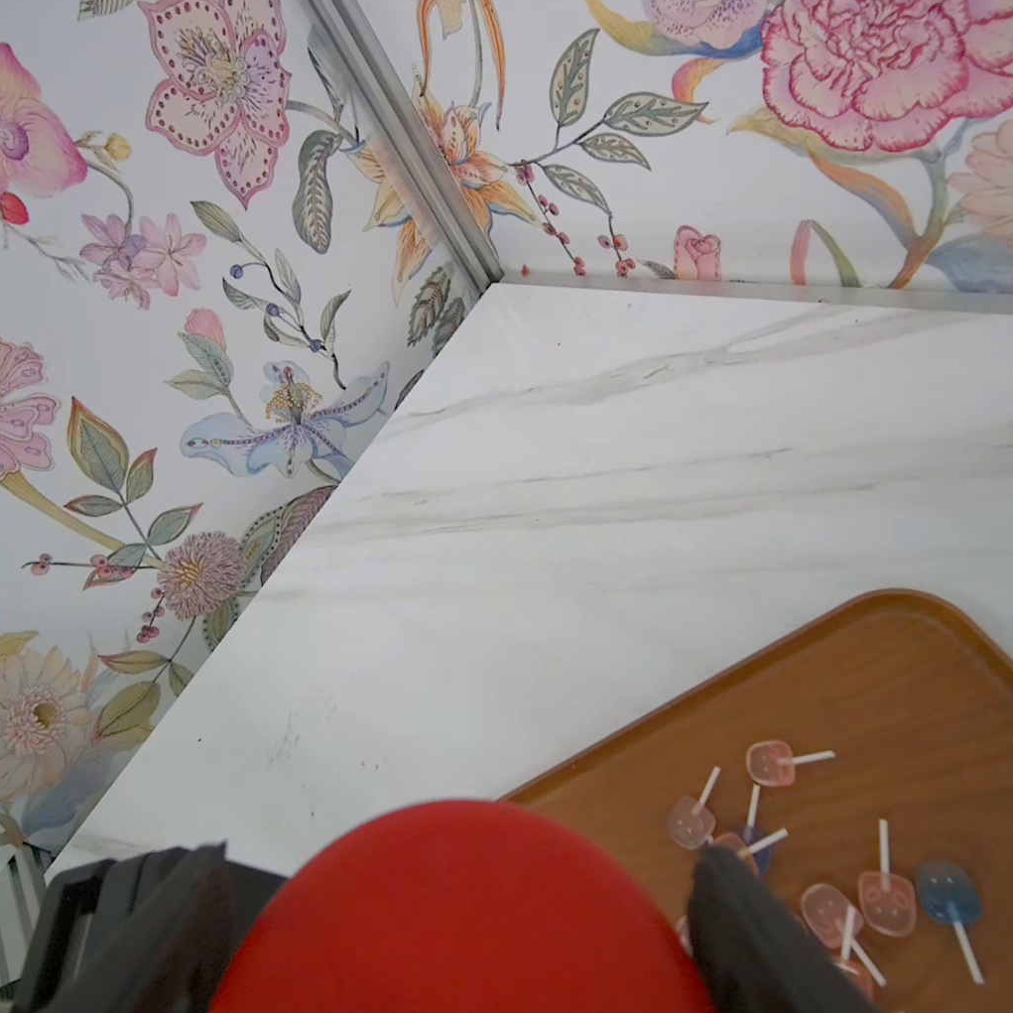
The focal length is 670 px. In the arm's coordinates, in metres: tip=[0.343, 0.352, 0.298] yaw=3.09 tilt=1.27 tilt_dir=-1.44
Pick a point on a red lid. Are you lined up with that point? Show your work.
Red lid: pixel (459, 986)
Where the gripper would land, going straight down: (465, 896)
Error right in the image ≈ 0.004 m
Error up in the image ≈ -0.012 m
Image right, in the arm's axes = (cos(yaw), sin(yaw)) = (cos(3.09), sin(3.09)) = (-0.999, 0.052)
Image up, in the arm's axes = (-sin(yaw), cos(yaw)) = (-0.052, -0.999)
Move = error right × image right + error up × image up = 0.004 × (-0.999, 0.052) + (-0.012) × (-0.052, -0.999) = (-0.003, 0.012) m
Goal = tip + move = (0.343, 0.352) + (-0.003, 0.012) = (0.340, 0.364) m
Distance to move = √((-0.003)² + 0.012²) = 0.012 m
Lined up (within 0.02 m)? 0.012 < 0.02, so yes
